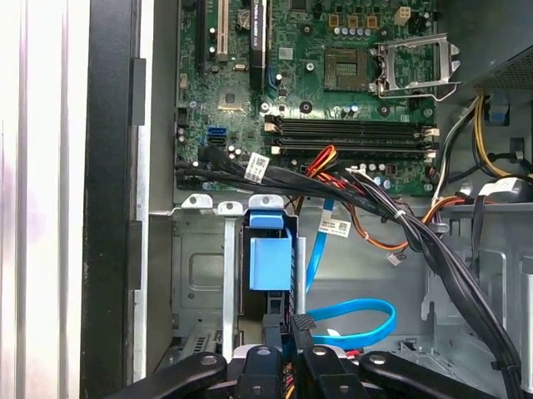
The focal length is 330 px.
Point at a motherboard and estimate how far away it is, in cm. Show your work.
Pixel: (278, 76)
Endpoints: (177, 97), (432, 97)
Apparent size = 432 − 177 = 255 px
Physical size ≈ 24.1 cm
Distance = focal length × physical size ÷ apparent size = 330 × 24.1 ÷ 255 = 31.2 cm
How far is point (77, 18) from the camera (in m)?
0.321
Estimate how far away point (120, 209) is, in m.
0.146
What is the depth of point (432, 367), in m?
0.278
